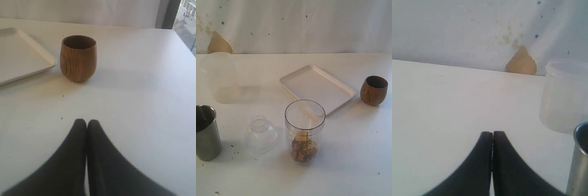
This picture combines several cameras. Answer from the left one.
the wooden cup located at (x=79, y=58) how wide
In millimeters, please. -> 73 millimeters.
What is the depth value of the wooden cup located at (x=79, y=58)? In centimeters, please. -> 39.5 centimeters.
